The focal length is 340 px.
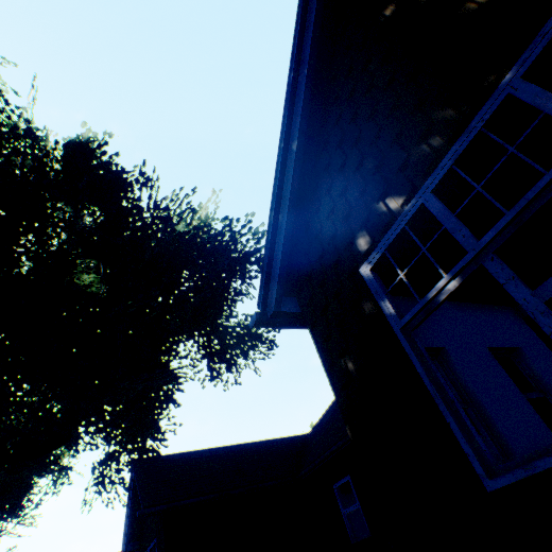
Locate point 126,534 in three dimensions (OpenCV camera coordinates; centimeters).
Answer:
(-579, 1007, 1336)

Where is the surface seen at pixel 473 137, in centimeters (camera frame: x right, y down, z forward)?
(150, -105, 253)

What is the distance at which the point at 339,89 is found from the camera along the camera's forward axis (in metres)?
4.19

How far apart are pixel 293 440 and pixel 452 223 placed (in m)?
15.8

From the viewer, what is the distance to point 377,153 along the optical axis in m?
3.46

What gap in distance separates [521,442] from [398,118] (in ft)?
13.4

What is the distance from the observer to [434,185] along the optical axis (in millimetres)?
2791

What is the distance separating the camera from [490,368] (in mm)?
4924

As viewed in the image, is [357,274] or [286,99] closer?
[357,274]

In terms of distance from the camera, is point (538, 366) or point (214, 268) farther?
point (214, 268)

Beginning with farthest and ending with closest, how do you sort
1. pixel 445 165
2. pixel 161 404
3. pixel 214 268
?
pixel 161 404 > pixel 214 268 > pixel 445 165

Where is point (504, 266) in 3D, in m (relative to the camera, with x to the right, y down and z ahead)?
(1.57, -0.06, 2.28)

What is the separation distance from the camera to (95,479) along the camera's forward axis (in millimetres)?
22188

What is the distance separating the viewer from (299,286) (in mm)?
4574

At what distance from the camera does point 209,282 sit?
2119cm

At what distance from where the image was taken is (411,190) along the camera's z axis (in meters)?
3.02

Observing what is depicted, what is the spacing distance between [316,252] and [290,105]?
1875mm

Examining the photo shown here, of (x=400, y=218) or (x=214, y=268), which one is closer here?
(x=400, y=218)

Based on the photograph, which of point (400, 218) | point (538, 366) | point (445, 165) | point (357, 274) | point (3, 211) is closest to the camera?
point (445, 165)

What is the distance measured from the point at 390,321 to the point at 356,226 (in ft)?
3.68

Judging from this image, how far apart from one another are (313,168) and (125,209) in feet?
56.3

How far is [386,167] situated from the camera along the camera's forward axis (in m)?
3.32

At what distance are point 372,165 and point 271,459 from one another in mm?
13544
